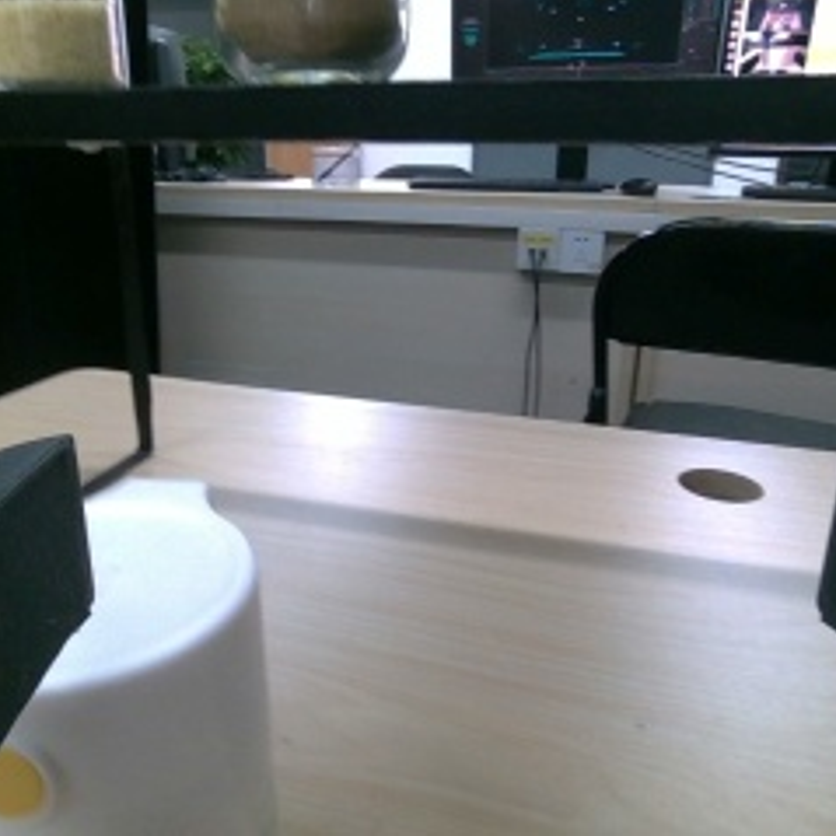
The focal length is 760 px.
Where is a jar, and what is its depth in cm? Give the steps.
Position in the image: (295, 40)
Edge pixels: (222, 40), (407, 40)
Apparent size = 407 - 222 = 185 px
True size ~ 5.4 cm
Depth = focal length * true size / apparent size = 760 * 5.4 / 185 = 22.2 cm
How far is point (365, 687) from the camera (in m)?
0.30
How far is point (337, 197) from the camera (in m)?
1.61
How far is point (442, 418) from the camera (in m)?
0.59
